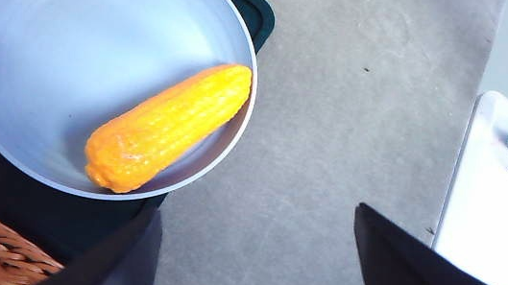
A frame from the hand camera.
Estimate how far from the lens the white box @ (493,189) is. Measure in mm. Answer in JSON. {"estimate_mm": 447}
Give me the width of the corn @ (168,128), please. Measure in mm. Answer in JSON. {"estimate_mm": 43}
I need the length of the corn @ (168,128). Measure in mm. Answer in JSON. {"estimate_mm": 131}
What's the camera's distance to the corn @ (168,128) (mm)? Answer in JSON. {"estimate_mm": 280}
